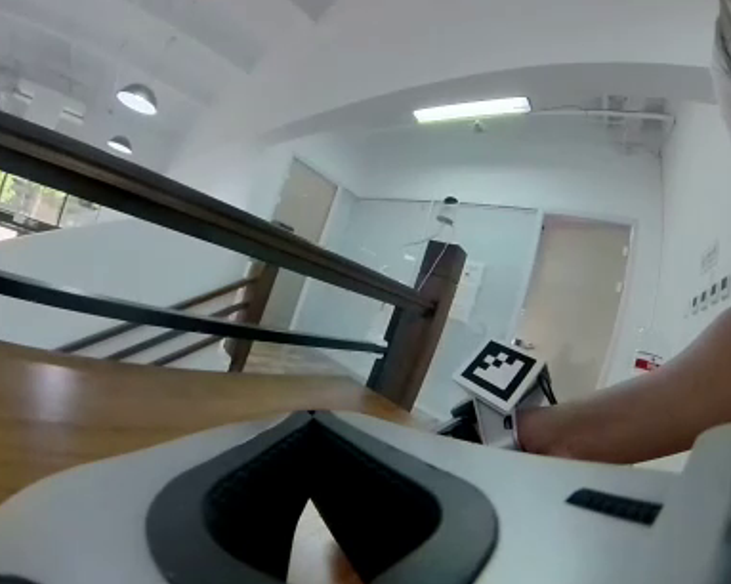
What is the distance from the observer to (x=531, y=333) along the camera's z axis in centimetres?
280.0

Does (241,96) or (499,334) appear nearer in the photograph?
(499,334)

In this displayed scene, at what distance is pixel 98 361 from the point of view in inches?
11.09

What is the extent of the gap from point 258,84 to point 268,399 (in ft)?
12.512

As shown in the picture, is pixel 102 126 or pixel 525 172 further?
pixel 102 126

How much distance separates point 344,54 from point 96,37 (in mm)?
4112

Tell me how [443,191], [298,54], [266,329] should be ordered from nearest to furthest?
[266,329], [298,54], [443,191]

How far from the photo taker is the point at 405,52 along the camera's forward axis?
1.516 m

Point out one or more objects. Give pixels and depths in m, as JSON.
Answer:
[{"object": "dark railing", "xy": [136, 186], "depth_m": 0.321}]

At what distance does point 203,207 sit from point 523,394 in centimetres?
49.9

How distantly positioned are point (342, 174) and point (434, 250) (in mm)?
2983

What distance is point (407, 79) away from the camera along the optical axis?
147.6cm

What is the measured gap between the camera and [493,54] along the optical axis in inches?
46.23

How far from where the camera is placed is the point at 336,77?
1889 mm

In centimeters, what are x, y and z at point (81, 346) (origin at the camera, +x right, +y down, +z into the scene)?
(-176.8, 40.1, 127.8)

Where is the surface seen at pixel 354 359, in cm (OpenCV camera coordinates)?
(-13.6, 88.9, 375.7)

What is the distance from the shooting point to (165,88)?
340.6 centimetres

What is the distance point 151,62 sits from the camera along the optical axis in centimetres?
282.5
